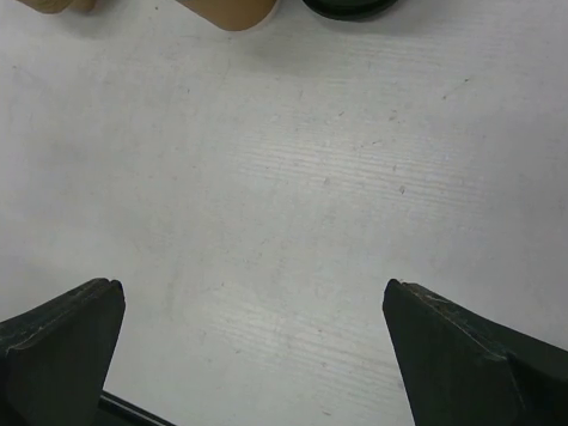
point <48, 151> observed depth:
44.1 cm
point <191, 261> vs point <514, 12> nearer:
point <514, 12>
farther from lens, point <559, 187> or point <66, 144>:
point <66, 144>
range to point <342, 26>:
35.0 cm
